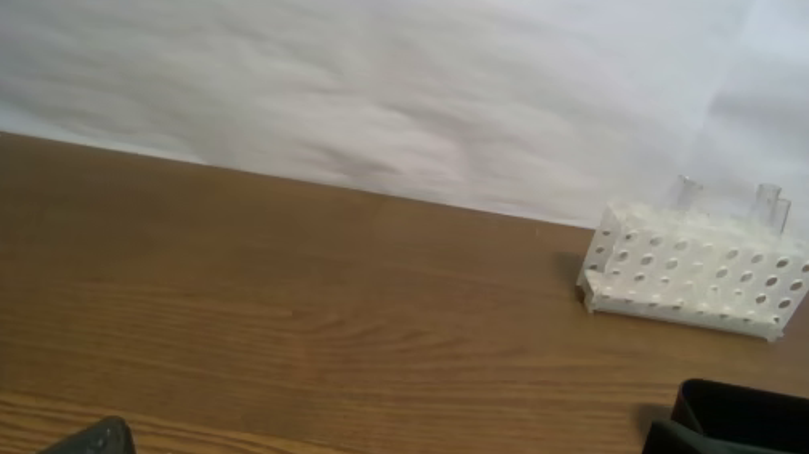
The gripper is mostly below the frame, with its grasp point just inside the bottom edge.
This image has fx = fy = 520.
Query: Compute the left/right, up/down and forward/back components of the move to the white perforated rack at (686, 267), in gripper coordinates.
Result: Right 23.8 cm, down 13.0 cm and forward 34.0 cm.
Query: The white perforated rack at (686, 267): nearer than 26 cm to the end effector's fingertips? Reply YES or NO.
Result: NO.
